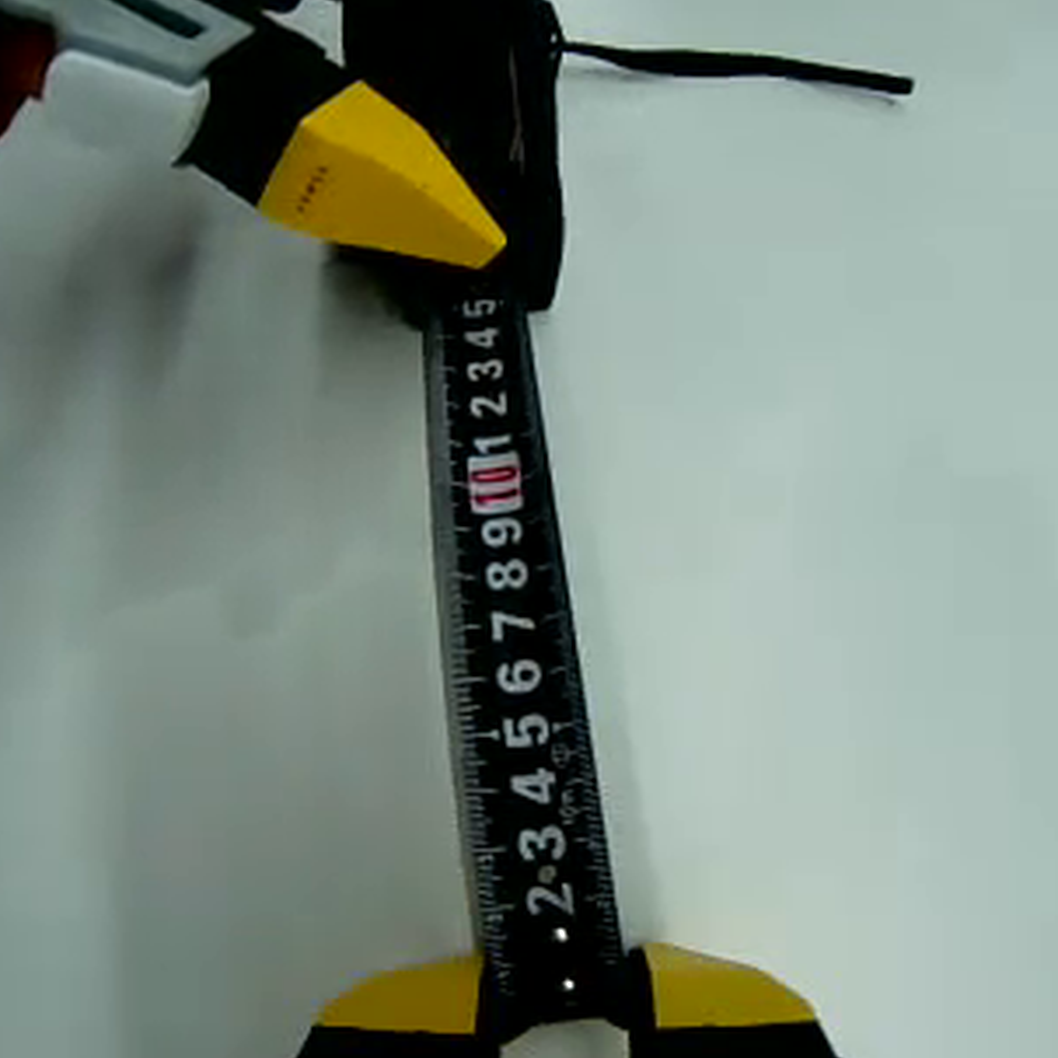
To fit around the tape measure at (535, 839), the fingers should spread 22 mm.
